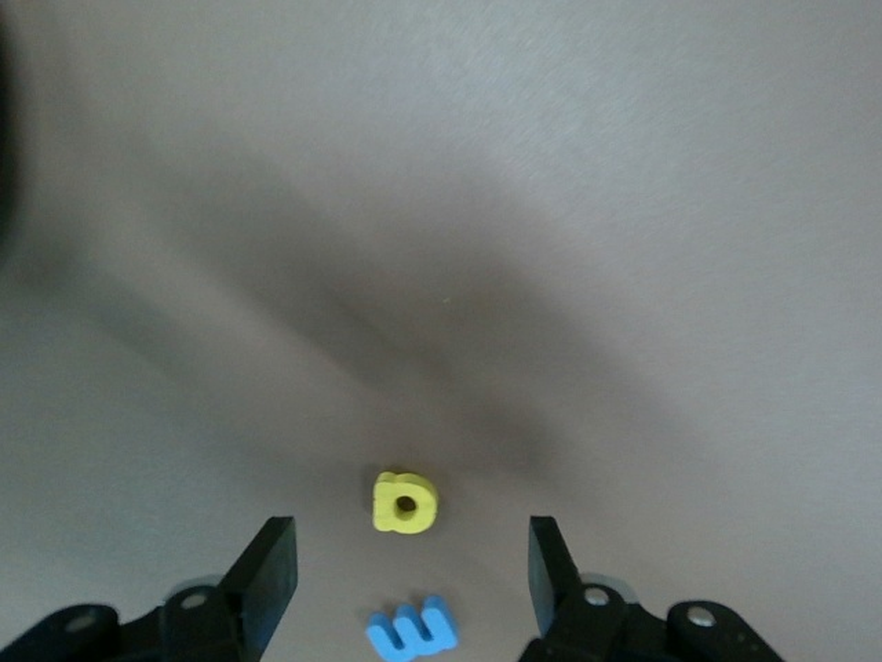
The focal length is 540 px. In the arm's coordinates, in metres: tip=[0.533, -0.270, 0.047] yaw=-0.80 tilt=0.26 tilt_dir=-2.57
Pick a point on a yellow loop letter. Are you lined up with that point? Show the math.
Yellow loop letter: at (405, 502)
Where the gripper would land: (425, 449)
Gap right in the picture ≈ -0.009 m
Gap up in the picture ≈ -0.025 m
Picture right, in the arm's axes = (cos(yaw), sin(yaw)) = (cos(-0.80), sin(-0.80)) = (0.697, -0.717)
Picture up, in the arm's axes = (-sin(yaw), cos(yaw)) = (0.717, 0.697)
Move = gap right * picture right + gap up * picture up = -0.009 * (0.697, -0.717) + (-0.025) * (0.717, 0.697) = (-0.024, -0.011) m
New position = tip + move = (0.533, -0.270) + (-0.024, -0.011) = (0.509, -0.281) m
Distance to move = sqrt((-0.024)^2 + (-0.011)^2) = 0.026 m
Lined up (within 0.02 m)? 0.026 >= 0.02, so no
